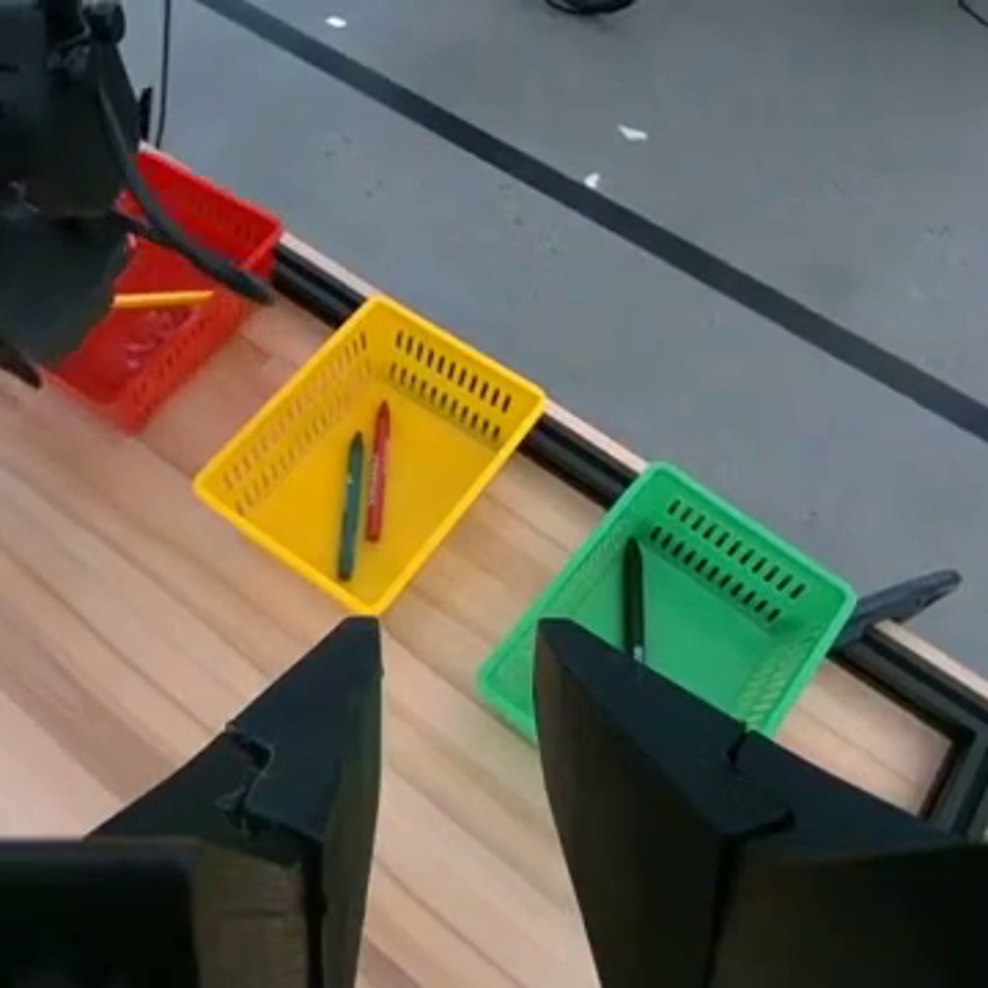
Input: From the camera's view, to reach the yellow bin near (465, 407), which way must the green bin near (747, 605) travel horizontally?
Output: left
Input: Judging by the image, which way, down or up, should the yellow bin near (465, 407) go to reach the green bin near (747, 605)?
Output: down
